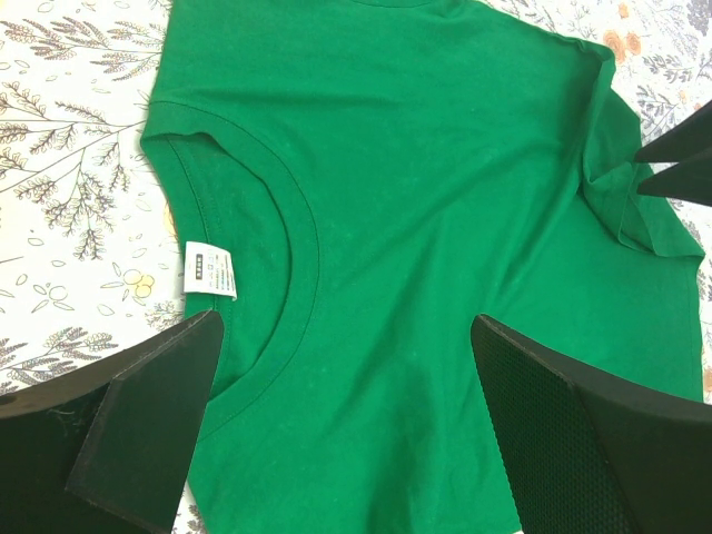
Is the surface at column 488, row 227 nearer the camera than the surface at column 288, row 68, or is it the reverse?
The surface at column 288, row 68 is the nearer one.
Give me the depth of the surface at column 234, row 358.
Looks like 10.2 inches.
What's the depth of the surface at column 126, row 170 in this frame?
Its depth is about 9.8 inches.
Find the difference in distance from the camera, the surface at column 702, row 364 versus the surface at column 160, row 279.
9.9 inches, approximately.
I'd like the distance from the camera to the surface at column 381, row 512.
It's roughly 11.3 inches from the lens.
